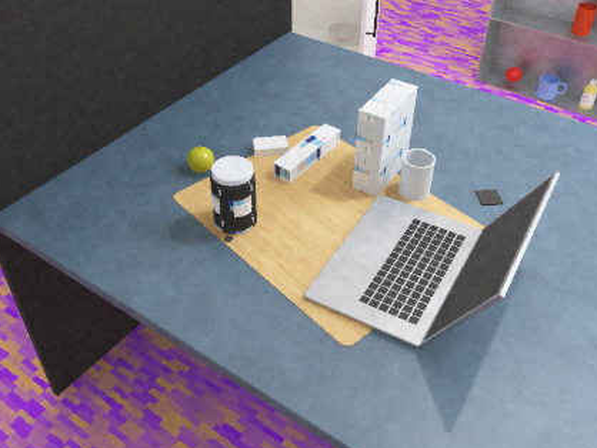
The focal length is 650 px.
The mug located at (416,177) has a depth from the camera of 1.4 m.
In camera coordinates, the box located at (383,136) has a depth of 1.3 m.
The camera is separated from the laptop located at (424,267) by 1.2 m.
